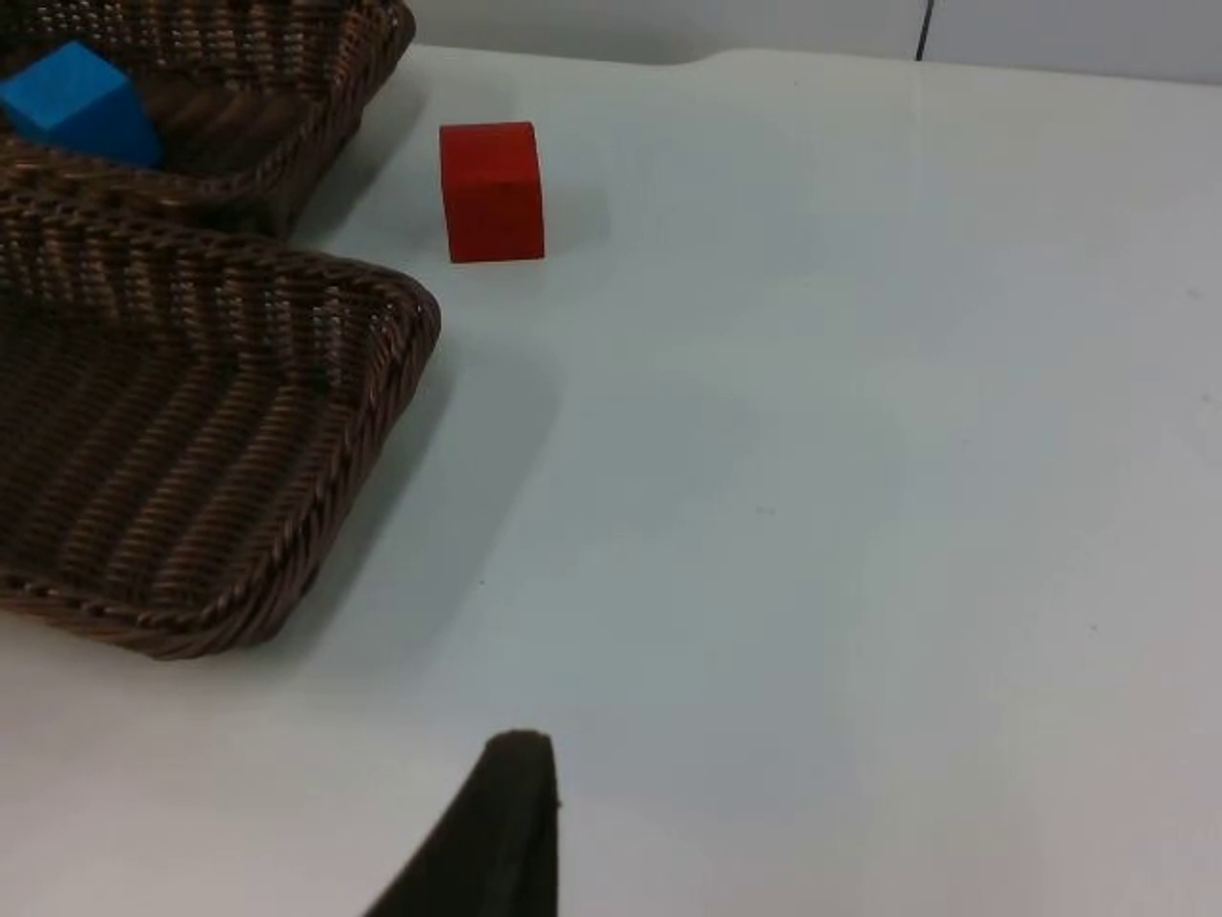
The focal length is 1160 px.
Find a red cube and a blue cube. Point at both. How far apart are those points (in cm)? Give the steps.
Red cube: pixel (489, 161), depth ≈ 57.0 cm
Blue cube: pixel (73, 104), depth ≈ 56.9 cm
Offset across the image ≈ 20.3 cm
Depth offset = 57.0 − 56.9 = 0.1 cm
Total distance = √(offset across the image² + depth offset²) = √(20.3² + 0.1²) = 20.3 cm
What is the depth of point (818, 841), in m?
0.398
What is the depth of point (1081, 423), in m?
0.525
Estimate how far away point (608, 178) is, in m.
0.646
